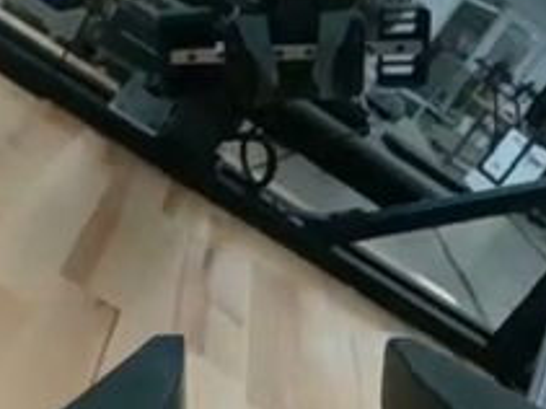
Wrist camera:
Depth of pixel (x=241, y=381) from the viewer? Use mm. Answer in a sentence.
Along the camera's viewing axis, pixel (x=241, y=381) is 555 millimeters out.
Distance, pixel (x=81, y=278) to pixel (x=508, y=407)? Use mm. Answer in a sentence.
Pixel (x=81, y=278) and pixel (x=508, y=407) are 480 millimeters apart.
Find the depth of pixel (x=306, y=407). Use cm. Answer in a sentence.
The z-distance from the camera to pixel (x=306, y=407) is 57.9 centimeters.
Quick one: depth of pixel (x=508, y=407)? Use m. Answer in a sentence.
From where the picture was taken, pixel (x=508, y=407) is about 0.084 meters away.
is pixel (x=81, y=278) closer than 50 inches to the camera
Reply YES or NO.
YES
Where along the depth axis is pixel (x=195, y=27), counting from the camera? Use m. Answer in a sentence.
From where the picture was taken, pixel (x=195, y=27) is about 0.769 meters away.
